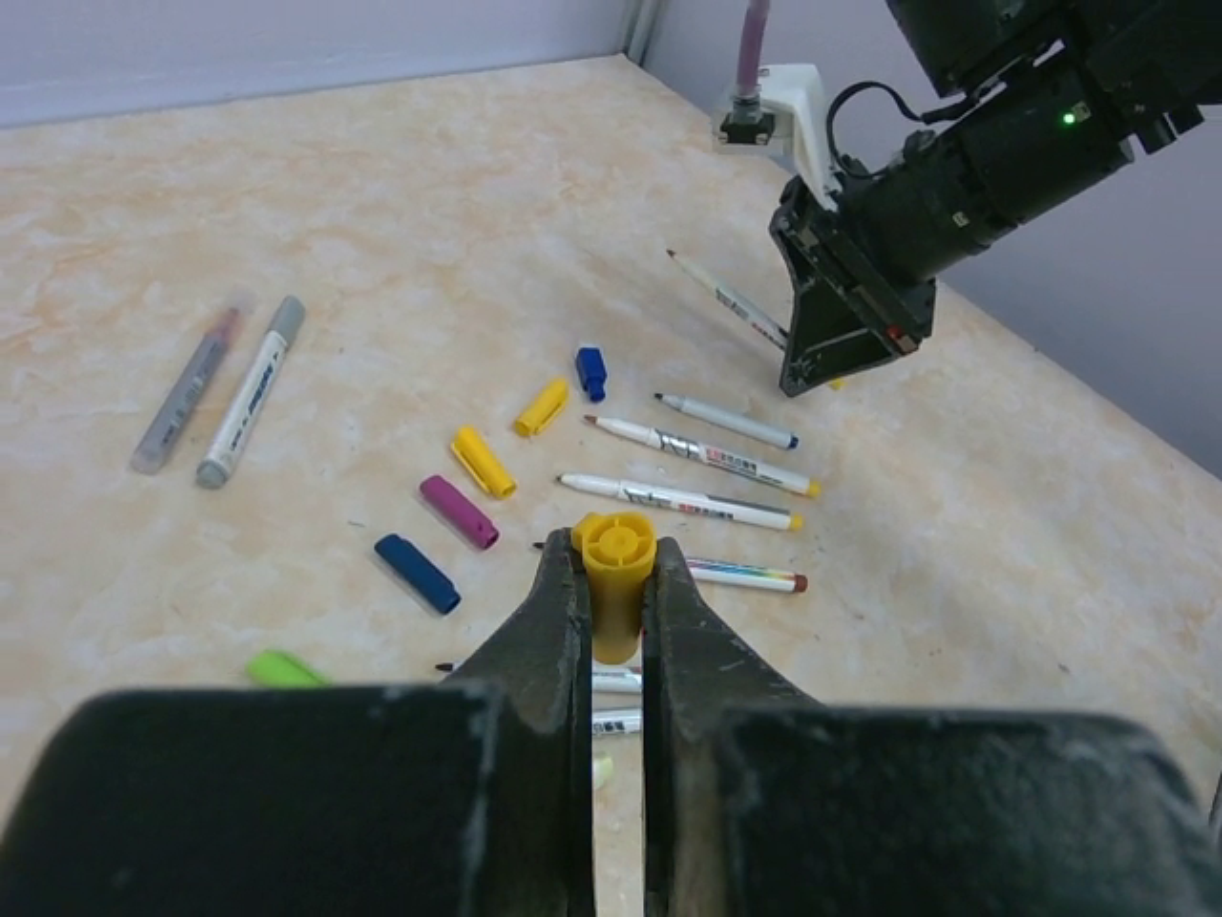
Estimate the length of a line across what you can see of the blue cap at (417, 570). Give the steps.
True size ≈ 4.4 cm
Opposite edges: (382, 537), (456, 607)
Size in pixels = sqrt((456 - 382)^2 + (607 - 537)^2) = 102 px
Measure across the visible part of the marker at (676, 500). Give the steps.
True size ≈ 13.0 cm
Opposite edges: (557, 479), (802, 522)
Size in pixels = sqrt((802 - 557)^2 + (522 - 479)^2) = 249 px
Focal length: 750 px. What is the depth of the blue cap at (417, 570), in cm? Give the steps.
Depth = focal length * true size / size in pixels = 750 * 4.4 / 102 = 32.4 cm
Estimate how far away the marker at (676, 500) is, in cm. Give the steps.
Depth = focal length * true size / size in pixels = 750 * 13.0 / 249 = 39.2 cm
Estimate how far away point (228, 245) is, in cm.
41.9
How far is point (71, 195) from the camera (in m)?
0.409
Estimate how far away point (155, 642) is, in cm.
27.3
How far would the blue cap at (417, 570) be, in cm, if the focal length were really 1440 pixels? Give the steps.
Depth = focal length * true size / size in pixels = 1440 * 4.4 / 102 = 62.1 cm
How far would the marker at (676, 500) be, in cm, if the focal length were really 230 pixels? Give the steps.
Depth = focal length * true size / size in pixels = 230 * 13.0 / 249 = 12.0 cm
